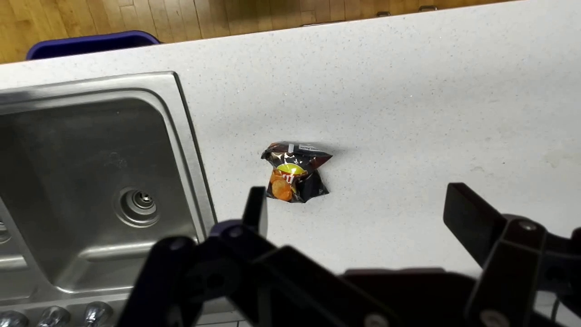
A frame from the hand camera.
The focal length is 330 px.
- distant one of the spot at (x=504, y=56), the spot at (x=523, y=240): the spot at (x=504, y=56)
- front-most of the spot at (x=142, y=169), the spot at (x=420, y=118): the spot at (x=420, y=118)
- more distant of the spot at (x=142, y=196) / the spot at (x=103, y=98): the spot at (x=142, y=196)
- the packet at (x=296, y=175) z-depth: 0.55 m
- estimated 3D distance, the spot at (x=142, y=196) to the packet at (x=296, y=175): 0.49 m
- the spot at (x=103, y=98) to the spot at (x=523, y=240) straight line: 0.63 m
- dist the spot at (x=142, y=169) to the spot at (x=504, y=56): 0.76 m
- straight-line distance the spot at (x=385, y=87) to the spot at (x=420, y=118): 0.09 m
